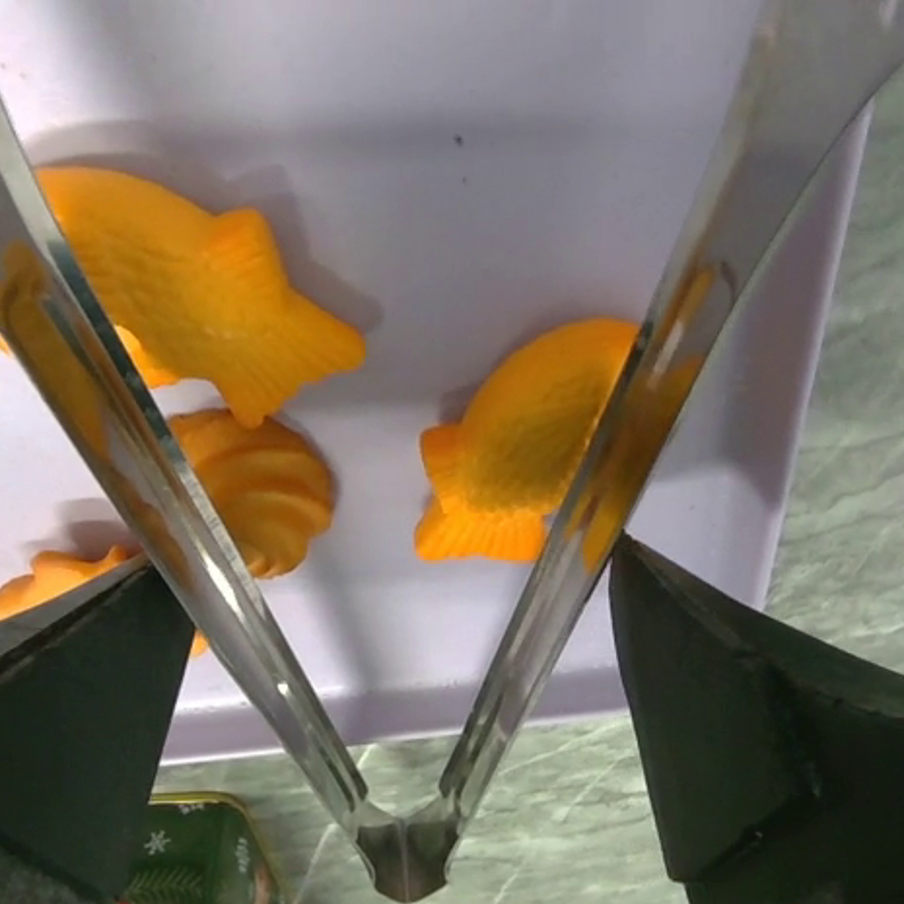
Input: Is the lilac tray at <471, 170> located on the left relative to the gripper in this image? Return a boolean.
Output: false
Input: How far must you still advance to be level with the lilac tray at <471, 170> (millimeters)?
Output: 31 millimeters
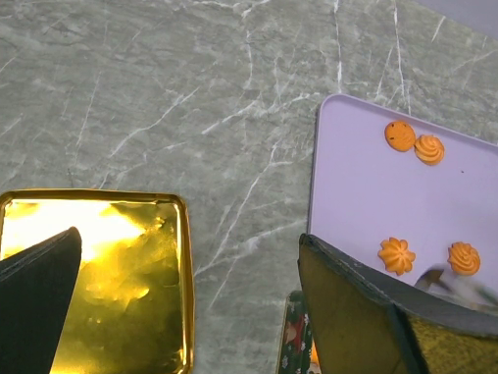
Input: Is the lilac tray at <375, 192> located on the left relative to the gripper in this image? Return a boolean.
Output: false
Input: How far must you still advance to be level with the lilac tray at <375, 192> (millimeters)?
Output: 215 millimeters
